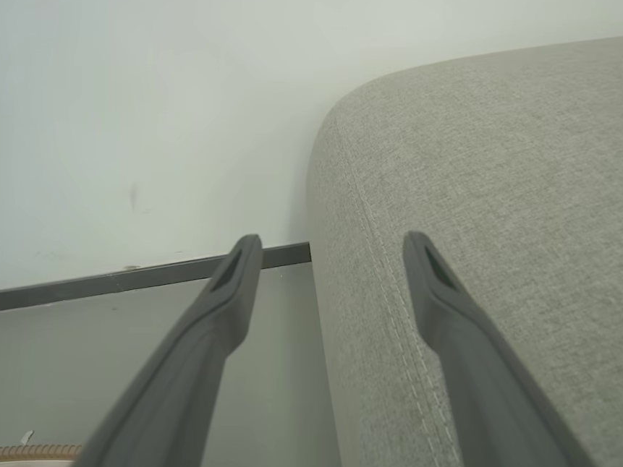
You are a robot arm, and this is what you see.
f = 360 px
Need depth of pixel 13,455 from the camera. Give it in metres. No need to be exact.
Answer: Estimated at 0.29 m.
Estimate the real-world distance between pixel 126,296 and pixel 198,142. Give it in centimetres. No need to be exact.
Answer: Approximately 33 cm.
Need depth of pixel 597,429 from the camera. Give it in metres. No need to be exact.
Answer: Roughly 0.10 m.
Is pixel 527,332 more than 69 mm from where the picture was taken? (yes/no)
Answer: yes
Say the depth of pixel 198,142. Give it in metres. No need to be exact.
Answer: Estimated at 0.44 m.
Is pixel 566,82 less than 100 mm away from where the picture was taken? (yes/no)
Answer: no
